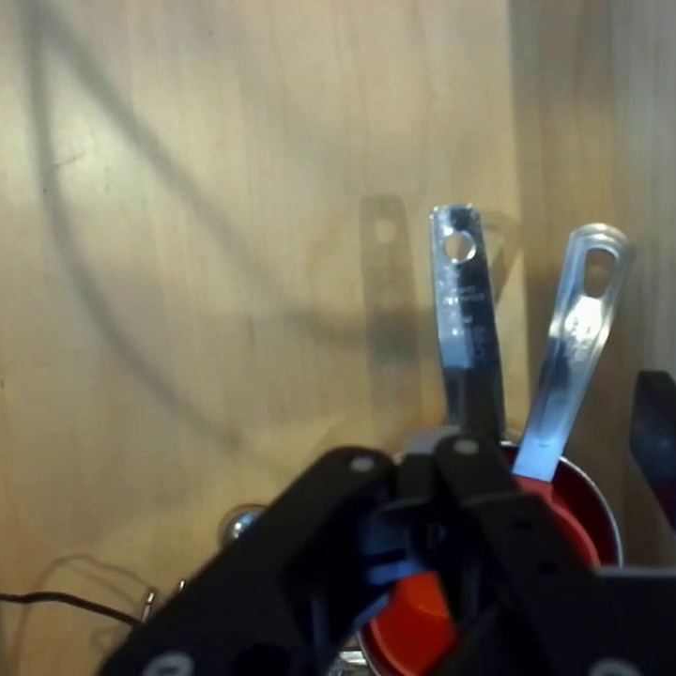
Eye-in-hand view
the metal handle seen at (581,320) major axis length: 7.6 cm
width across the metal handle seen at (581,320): 1.5 cm
